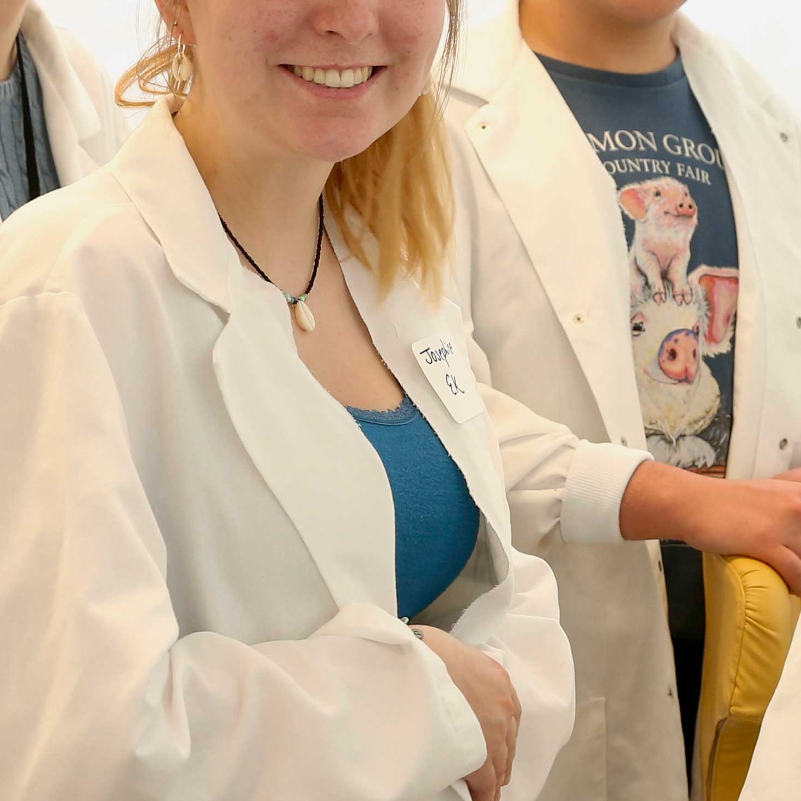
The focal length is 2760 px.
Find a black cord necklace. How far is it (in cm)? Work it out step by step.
Position in the image: (291, 299)
Endpoints: (222, 215), (316, 326)
Apparent size = sqrt((316 - 222)**2 + (326 - 215)**2) = 145 px
True size ~ 8.4 cm
Distance from the camera = focal length * true size / apparent size = 2760 * 8.4 / 145 = 159.9 cm
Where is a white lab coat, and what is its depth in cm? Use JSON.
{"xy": [616, 591], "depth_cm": 212.9}
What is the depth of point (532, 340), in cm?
213.6
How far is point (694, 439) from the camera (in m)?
2.174
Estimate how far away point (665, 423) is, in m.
2.161
